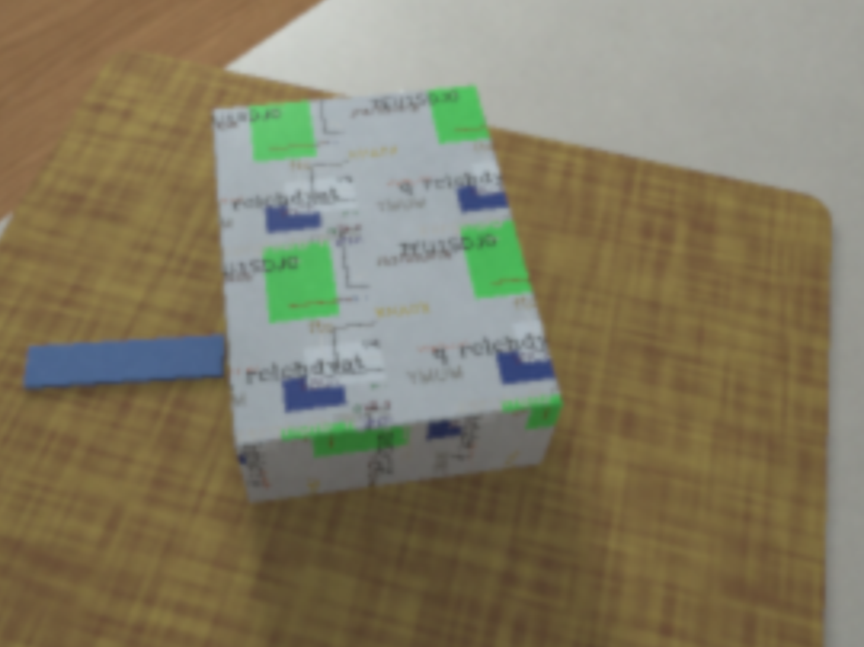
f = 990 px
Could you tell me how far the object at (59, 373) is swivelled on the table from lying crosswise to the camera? 6°
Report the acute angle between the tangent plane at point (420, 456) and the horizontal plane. 90°
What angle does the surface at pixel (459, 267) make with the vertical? 90°
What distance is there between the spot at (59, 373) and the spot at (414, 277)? 6in
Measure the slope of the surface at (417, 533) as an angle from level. 0°
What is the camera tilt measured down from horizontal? 59°
